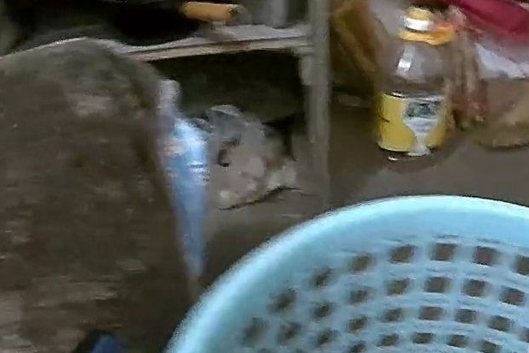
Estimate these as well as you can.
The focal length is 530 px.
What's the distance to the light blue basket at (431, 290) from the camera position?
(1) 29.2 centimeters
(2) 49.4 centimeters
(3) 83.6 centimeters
(1) 29.2 centimeters
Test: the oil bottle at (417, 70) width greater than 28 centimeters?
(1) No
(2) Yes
(1) No
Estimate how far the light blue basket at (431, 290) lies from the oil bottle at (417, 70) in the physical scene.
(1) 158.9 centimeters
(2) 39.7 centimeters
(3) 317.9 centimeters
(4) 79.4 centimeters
(4) 79.4 centimeters
